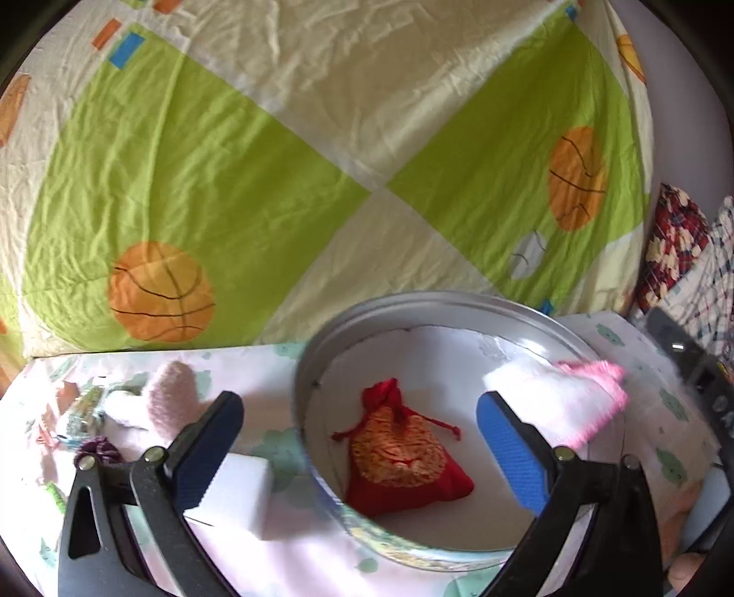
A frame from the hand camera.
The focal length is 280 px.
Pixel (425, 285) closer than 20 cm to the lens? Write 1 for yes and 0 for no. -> 0
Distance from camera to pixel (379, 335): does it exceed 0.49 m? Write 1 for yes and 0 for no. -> 0
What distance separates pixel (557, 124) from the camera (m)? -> 0.231 m
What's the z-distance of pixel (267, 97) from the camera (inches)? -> 7.0 in
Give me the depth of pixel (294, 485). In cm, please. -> 17.7 cm
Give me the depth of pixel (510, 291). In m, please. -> 0.348 m
